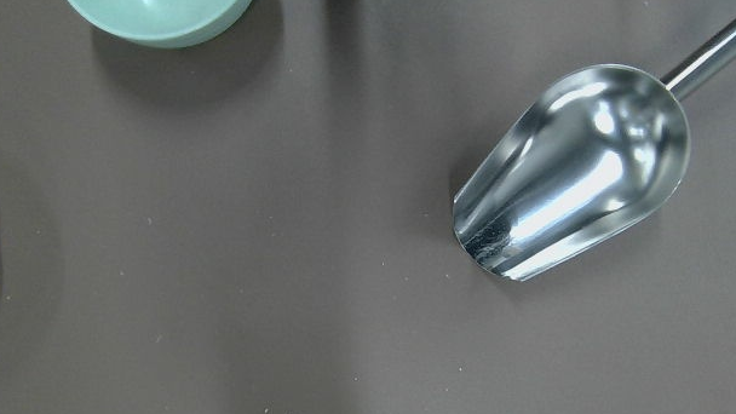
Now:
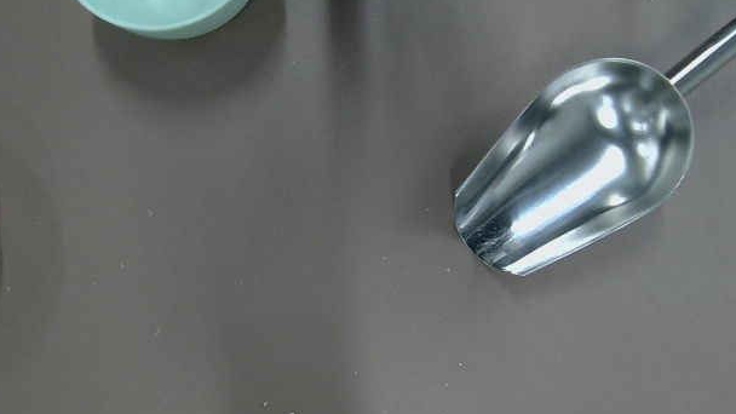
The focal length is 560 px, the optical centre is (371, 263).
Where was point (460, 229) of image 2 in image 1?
[459, 235]
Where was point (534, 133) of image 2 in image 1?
[532, 138]
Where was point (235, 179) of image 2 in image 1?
[234, 187]
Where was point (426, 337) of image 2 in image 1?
[426, 342]
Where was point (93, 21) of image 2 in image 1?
[91, 30]
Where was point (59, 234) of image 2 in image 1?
[59, 243]
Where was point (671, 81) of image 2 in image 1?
[667, 87]
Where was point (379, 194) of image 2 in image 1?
[378, 200]
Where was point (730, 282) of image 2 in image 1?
[728, 285]
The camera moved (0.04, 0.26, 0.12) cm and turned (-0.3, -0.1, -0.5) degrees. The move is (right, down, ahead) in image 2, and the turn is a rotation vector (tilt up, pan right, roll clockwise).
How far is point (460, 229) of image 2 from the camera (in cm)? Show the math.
Same point in image 1: (459, 235)
Lens distortion: small
Without the rotation = (459, 235) rotated by (0.3, 0.1, 0.5) degrees = (460, 233)
Parallax in y = 233 − 229 = 4 px, too small to triangulate
Depth by eye ≈ 37.0 cm
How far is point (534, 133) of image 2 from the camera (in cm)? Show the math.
Same point in image 1: (532, 138)
Lens distortion: small
Without the rotation = (532, 138) rotated by (0.3, 0.1, 0.5) degrees = (534, 136)
Parallax in y = 136 − 133 = 3 px, too small to triangulate
Depth by eye ≈ 34.7 cm
